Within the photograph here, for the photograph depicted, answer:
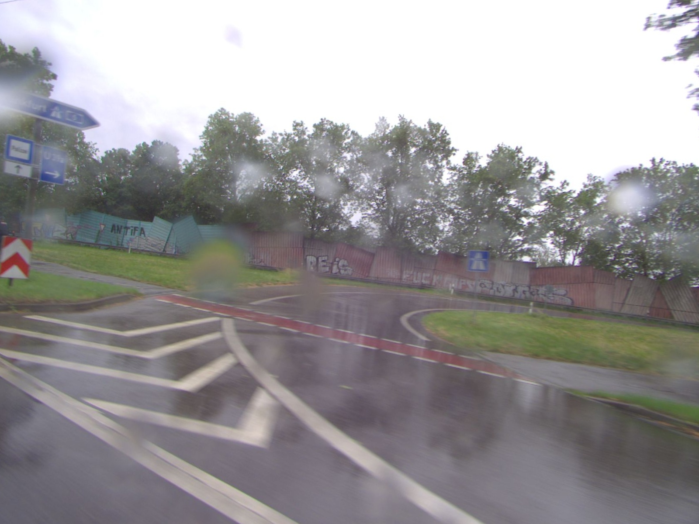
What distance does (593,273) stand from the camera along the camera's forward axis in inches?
1864

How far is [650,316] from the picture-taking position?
45.7 meters

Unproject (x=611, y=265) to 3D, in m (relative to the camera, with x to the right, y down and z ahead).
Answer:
(29.48, 0.43, 48.14)

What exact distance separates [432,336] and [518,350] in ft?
9.34

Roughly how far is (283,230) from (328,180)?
15975 millimetres

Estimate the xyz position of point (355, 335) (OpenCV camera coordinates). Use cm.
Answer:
(16, 187, 1137)

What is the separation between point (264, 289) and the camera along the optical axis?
21755 millimetres

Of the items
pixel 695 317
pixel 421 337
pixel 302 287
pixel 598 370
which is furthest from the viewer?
pixel 695 317

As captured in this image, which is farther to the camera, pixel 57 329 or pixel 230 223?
pixel 230 223

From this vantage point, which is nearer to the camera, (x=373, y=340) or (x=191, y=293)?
(x=373, y=340)

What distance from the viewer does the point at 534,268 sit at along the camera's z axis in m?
48.2

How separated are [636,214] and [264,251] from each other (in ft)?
140

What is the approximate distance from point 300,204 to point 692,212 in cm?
4295

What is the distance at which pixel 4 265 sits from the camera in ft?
26.8

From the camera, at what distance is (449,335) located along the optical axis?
13337mm

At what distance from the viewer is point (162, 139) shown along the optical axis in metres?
12.9

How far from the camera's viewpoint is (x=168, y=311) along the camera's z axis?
1052 centimetres

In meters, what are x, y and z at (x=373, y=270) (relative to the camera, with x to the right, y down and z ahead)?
(2.79, 0.99, 50.56)

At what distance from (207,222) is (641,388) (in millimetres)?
53852

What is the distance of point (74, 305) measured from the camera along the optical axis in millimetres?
8775

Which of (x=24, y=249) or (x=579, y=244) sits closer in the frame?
(x=24, y=249)

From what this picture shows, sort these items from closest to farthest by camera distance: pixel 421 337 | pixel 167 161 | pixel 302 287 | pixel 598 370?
pixel 598 370 < pixel 421 337 < pixel 302 287 < pixel 167 161

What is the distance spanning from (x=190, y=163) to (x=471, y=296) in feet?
121
